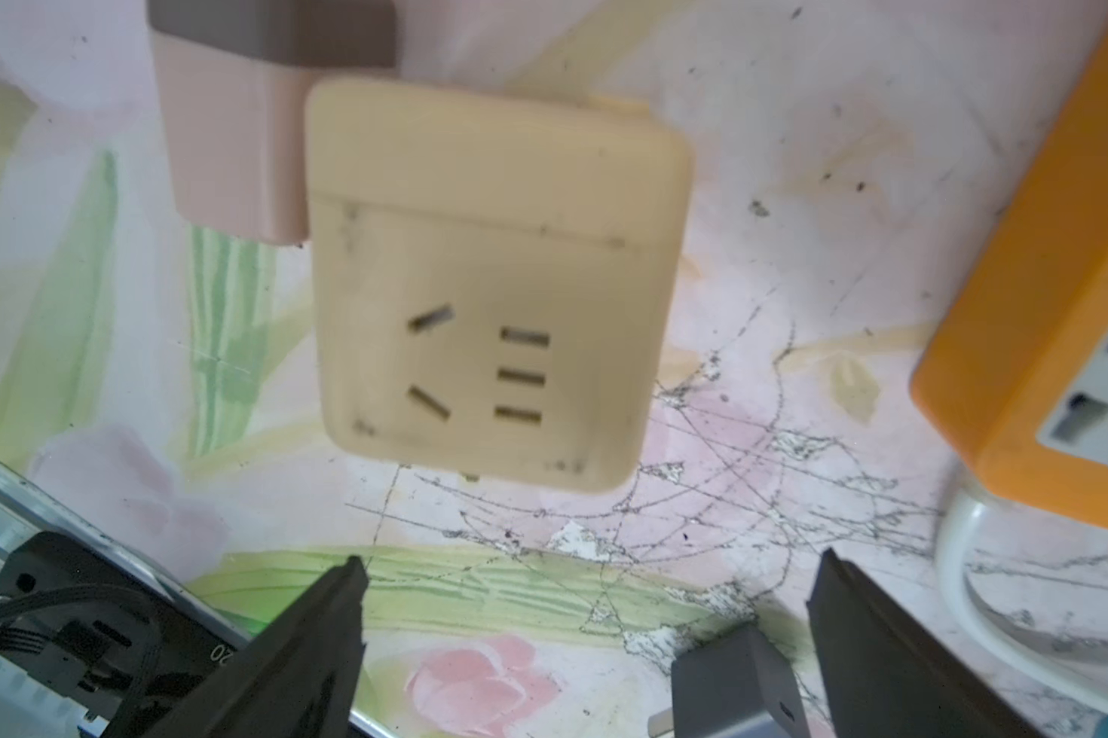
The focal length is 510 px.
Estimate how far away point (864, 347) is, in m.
0.129
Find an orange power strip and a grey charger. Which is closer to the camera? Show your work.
Orange power strip: pixel (1099, 305), depth ~ 9.0 cm
Grey charger: pixel (739, 704), depth ~ 15.2 cm
Depths: 9.0 < 15.2
Answer: orange power strip
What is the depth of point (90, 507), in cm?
18.2
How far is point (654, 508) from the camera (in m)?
0.154
